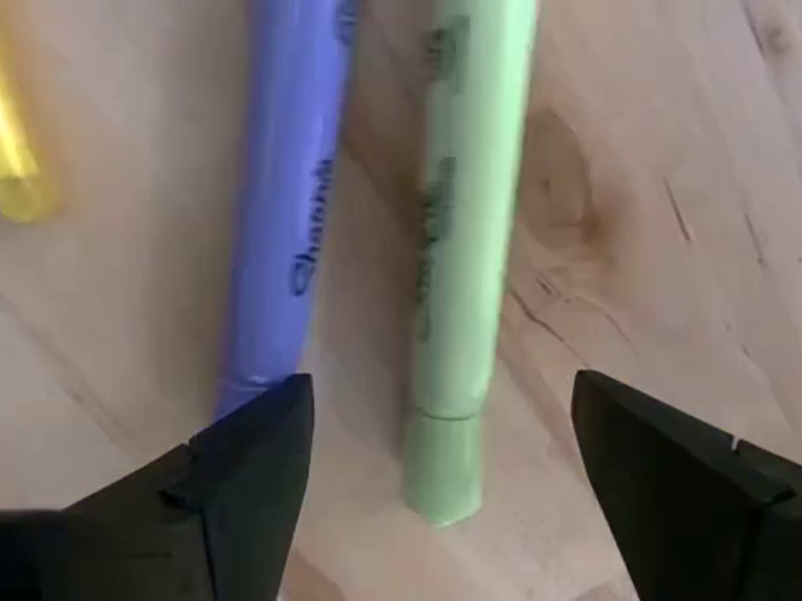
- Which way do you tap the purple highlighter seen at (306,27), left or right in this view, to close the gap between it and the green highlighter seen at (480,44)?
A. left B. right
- B
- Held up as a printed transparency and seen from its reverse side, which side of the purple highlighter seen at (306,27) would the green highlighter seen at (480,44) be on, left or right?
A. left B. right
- A
